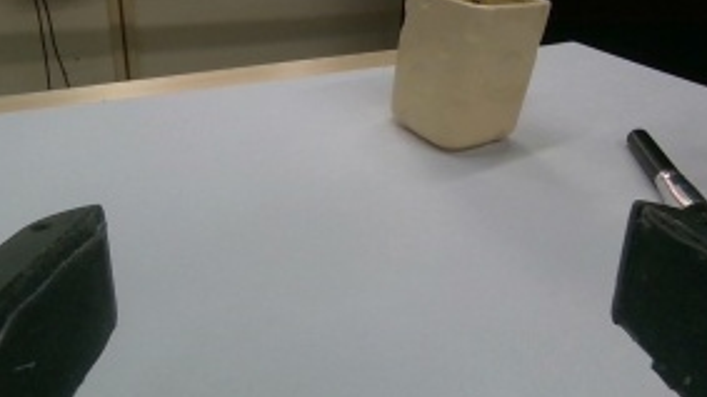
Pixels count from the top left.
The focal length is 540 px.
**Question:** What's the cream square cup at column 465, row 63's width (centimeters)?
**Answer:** ~9.8 centimeters.

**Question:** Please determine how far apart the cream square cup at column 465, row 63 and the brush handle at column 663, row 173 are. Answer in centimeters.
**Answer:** ~15.8 centimeters.

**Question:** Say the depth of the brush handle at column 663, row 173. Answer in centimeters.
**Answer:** ~37.4 centimeters.

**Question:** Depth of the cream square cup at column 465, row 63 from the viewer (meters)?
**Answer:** ~0.368 meters.

